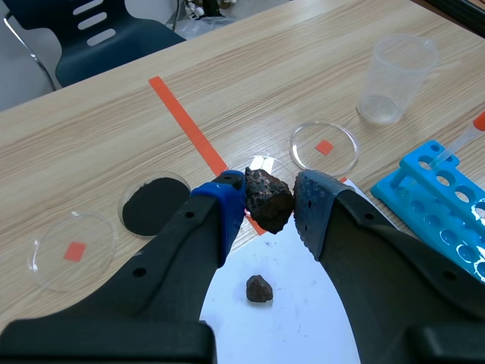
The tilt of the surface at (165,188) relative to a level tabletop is 2 degrees.
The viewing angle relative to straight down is 33 degrees.
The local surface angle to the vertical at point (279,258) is 89 degrees.
